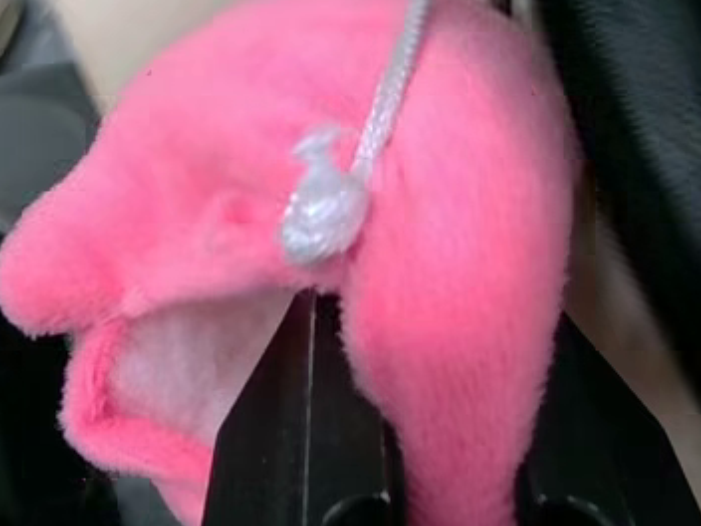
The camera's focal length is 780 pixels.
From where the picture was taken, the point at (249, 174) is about 8.2 cm away.
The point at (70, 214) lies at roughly 9.2 cm from the camera.
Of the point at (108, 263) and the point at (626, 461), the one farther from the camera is the point at (108, 263).
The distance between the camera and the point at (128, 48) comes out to 16.9 cm.
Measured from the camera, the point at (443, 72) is 7.1 cm away.
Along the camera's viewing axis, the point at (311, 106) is 7.7 cm out.
